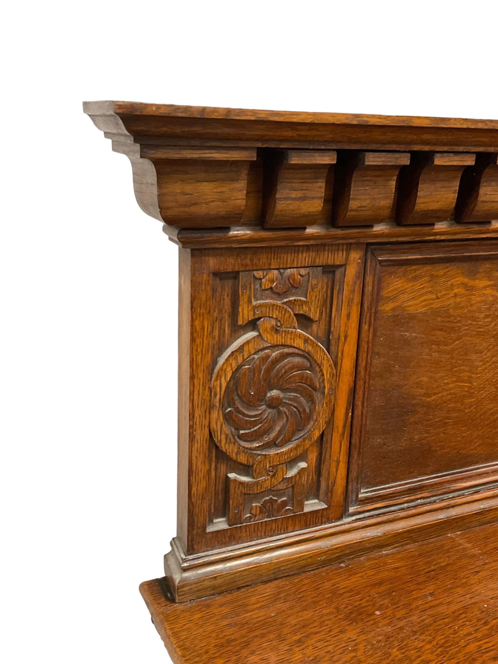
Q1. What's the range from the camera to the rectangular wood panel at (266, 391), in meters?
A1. 0.969 m

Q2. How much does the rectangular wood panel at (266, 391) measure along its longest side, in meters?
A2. 0.275 m

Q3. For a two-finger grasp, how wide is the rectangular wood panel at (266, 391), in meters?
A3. 0.158 m

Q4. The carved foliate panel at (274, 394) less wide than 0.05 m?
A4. no

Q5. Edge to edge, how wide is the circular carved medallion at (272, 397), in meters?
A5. 0.104 m

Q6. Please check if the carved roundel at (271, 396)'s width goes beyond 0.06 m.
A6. yes

